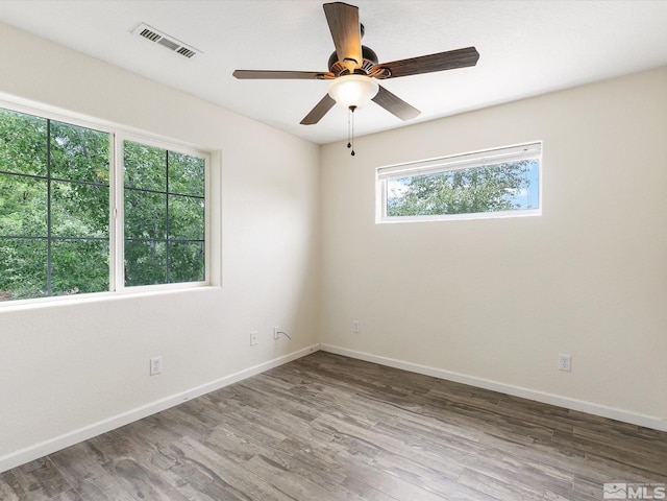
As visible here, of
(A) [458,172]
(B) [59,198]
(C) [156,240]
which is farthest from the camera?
(A) [458,172]

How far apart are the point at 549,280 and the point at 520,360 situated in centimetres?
72

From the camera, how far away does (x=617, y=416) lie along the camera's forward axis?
7.85ft

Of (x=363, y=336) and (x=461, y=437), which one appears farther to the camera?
(x=363, y=336)

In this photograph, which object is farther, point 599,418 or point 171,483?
point 599,418

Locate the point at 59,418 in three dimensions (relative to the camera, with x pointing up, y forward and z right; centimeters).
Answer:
(-102, 204, -167)

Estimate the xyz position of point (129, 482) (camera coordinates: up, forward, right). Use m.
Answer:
(-1.22, 1.75, -1.07)

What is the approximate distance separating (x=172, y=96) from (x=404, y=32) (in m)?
1.81

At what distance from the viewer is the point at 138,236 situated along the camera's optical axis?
8.31 feet

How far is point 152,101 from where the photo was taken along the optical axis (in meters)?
2.48

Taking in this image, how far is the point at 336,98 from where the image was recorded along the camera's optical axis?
66.4 inches

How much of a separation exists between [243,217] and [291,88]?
124 centimetres

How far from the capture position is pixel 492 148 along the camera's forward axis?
2.90 meters

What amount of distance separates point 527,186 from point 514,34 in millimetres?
1326

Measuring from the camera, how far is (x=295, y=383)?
3.05m

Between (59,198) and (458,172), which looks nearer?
(59,198)

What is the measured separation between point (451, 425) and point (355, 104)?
7.19ft

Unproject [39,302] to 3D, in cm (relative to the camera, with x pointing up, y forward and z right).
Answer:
(-32, 207, -183)

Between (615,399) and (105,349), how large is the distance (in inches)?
142

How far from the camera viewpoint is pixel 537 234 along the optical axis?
2699 mm

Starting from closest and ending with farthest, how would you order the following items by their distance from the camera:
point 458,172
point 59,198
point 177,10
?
point 177,10 → point 59,198 → point 458,172

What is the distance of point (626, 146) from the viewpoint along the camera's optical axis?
2354 mm

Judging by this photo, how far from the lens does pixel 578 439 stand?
2.15 m
